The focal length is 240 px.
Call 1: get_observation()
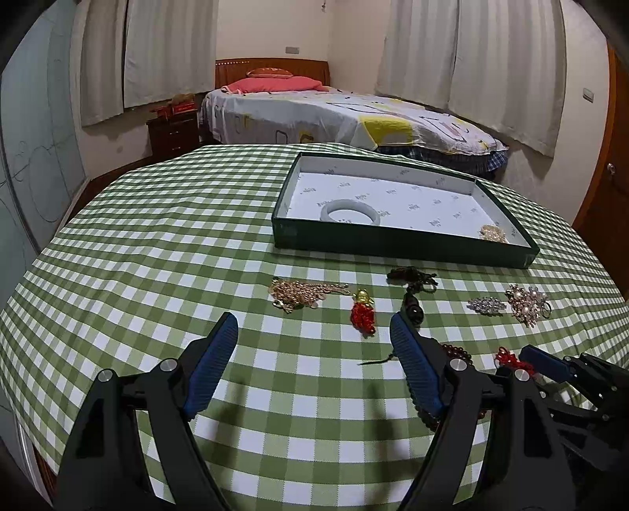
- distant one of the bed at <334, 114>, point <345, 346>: The bed at <334, 114>
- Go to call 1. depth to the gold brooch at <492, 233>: 25.8 centimeters
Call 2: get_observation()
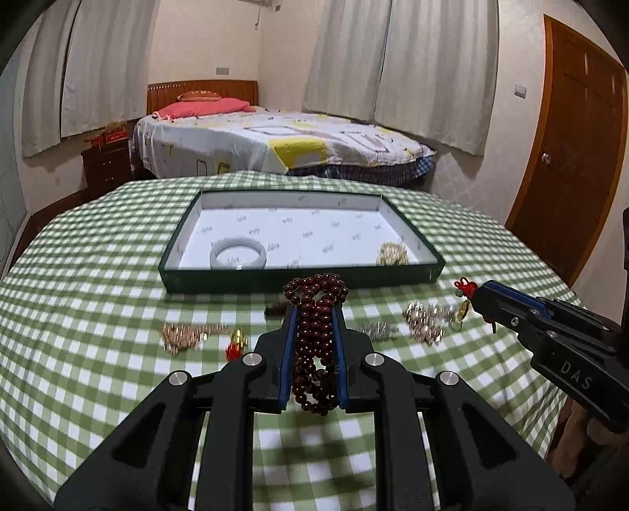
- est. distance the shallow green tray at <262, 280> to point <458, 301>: 24.0 centimeters
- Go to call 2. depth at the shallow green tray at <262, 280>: 23.1 centimeters
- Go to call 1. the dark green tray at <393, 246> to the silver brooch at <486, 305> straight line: 11.2 centimeters
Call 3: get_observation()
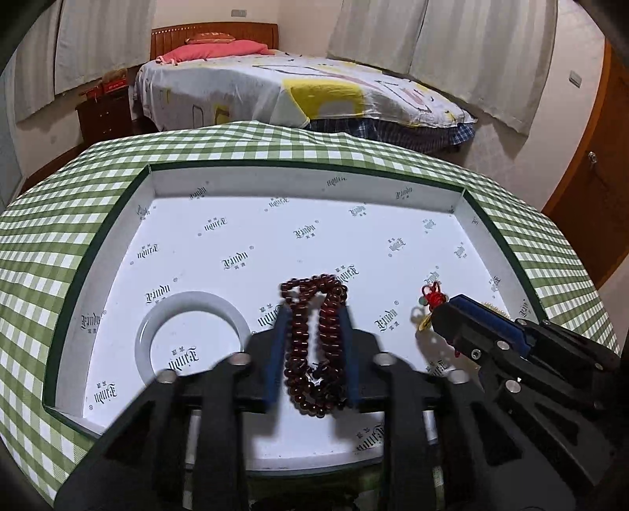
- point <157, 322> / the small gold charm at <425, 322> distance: 16.2 centimeters
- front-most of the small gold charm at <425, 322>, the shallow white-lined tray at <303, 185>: The small gold charm
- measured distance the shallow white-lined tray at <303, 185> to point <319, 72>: 55.1 centimeters
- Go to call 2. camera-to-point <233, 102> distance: 188.0 centimeters
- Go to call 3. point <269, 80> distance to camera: 36.4 centimeters
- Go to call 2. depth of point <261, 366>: 7.4 centimeters
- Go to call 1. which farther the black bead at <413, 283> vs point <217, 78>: Point <217, 78>
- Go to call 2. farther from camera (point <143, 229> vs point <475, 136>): Point <475, 136>
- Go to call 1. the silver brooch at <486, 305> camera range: 18.5 centimeters
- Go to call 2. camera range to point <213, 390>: 6.6 centimeters
